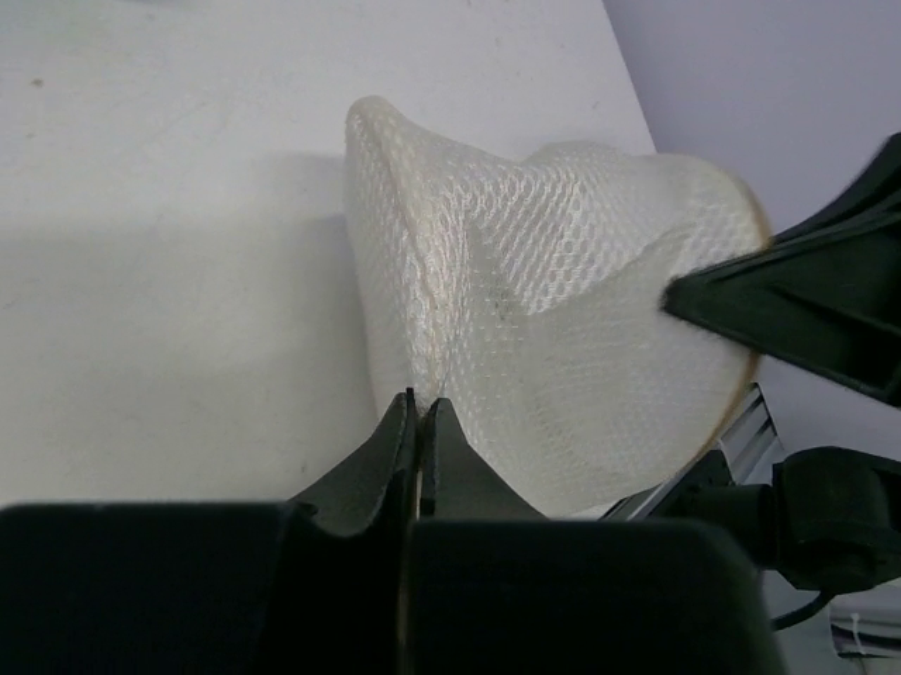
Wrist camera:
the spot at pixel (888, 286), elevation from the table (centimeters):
20
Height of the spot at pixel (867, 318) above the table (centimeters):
19
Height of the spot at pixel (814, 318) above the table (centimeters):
18
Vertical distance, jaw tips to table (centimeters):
11
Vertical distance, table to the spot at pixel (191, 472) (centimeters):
0
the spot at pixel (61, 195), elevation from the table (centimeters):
0
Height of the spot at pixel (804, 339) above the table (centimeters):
17
